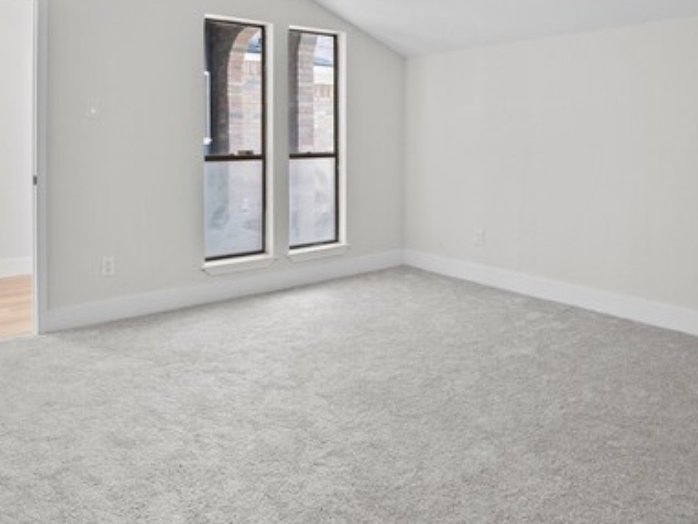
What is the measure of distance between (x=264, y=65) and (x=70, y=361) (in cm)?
261

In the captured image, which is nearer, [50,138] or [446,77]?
[50,138]

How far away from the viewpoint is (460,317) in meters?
4.44

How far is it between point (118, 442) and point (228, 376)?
799mm

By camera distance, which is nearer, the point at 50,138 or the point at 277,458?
the point at 277,458

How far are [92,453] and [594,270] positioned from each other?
3.53 metres

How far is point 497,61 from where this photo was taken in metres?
5.15

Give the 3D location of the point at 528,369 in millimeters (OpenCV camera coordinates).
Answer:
(915, 545, 3535)

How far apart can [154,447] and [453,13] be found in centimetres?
361

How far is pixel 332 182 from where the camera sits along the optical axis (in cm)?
565

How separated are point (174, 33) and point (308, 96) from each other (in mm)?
1476

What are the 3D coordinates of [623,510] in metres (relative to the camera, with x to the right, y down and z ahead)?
(0.87, 0.79, 2.25)

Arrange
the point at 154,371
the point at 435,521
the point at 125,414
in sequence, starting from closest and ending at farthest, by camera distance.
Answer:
the point at 435,521
the point at 125,414
the point at 154,371

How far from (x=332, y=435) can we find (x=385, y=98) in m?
3.71

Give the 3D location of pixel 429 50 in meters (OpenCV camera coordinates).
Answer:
(0.67, -1.79, 5.56)

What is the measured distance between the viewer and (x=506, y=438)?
273 centimetres

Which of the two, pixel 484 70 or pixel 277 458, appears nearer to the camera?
pixel 277 458

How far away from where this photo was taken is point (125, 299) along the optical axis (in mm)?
4256

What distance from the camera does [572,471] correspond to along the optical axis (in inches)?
97.9

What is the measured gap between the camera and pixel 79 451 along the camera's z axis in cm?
249

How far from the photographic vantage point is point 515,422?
9.47ft

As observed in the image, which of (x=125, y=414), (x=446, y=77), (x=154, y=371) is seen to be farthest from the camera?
(x=446, y=77)

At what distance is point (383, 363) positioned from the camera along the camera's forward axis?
3557 mm
